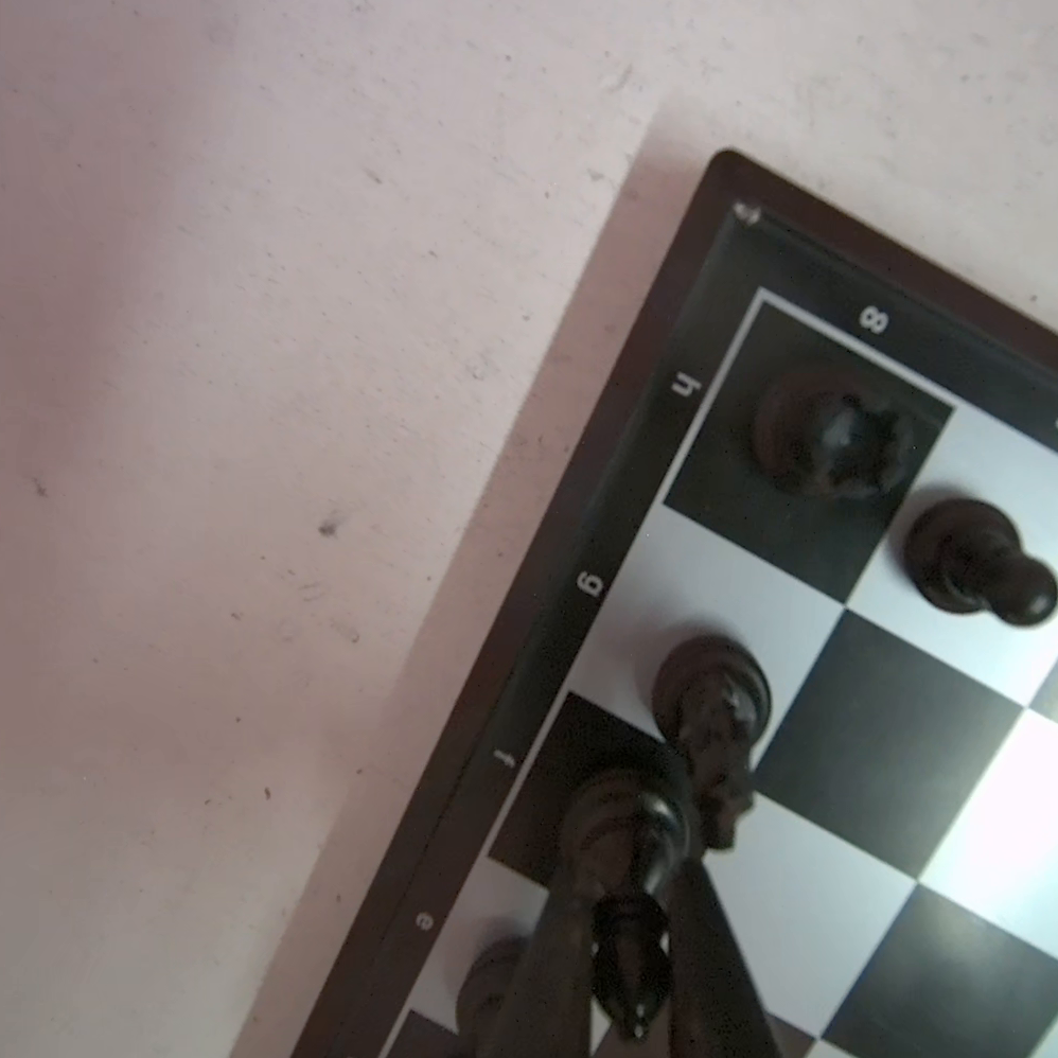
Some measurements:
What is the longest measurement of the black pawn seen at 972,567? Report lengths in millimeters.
It's 21 mm long.
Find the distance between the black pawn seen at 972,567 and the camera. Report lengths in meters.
It's 0.094 m away.
